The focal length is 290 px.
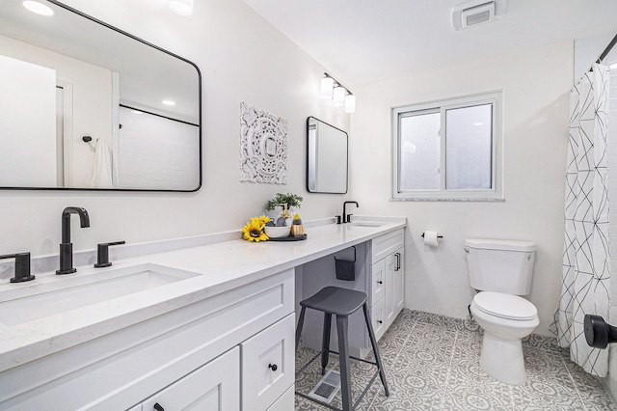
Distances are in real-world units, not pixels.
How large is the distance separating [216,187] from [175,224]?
12.2 inches

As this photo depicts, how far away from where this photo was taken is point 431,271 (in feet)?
8.76

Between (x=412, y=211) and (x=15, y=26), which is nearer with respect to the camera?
(x=15, y=26)

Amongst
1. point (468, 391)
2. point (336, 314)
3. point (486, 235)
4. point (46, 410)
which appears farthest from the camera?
point (486, 235)

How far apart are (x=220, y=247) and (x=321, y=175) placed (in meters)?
1.31

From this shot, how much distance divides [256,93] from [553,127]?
2225 mm

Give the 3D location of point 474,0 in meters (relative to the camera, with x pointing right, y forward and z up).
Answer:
(0.98, 1.73, 1.21)

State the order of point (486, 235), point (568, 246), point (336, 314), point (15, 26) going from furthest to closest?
point (486, 235)
point (568, 246)
point (336, 314)
point (15, 26)

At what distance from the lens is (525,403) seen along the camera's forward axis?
5.28ft

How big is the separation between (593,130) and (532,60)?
814 mm

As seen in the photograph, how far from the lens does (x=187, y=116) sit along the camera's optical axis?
4.74 feet

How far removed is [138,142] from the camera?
1.25 metres

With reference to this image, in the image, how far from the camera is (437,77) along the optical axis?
266 cm

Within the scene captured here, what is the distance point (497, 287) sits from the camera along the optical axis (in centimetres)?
222

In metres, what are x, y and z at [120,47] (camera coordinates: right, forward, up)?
(-0.77, 1.20, 0.64)

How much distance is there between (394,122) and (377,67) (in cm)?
55

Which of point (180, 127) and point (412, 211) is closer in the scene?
point (180, 127)

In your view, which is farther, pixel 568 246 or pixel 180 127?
pixel 568 246

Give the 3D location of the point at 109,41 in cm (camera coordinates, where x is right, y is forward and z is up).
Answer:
(-79, 116, 65)

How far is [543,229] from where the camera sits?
2.27m

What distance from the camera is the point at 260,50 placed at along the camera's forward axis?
1917mm

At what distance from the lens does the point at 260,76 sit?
1.91 meters

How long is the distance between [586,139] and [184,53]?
2465 mm
